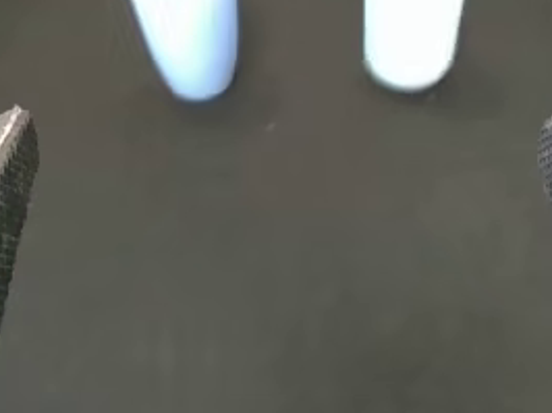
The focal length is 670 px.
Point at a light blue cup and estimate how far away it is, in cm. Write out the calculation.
Location: (183, 15)
Endpoints: (139, 23), (238, 15)
Size in the image = sqrt((238 - 139)**2 + (23 - 15)**2) = 99 px
Real size ~ 7.0 cm
Distance from the camera = focal length * real size / size in the image = 670 * 7.0 / 99 = 47.4 cm
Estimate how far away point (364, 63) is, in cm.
53.3
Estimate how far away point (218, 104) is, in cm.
52.3
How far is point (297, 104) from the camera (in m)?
0.510
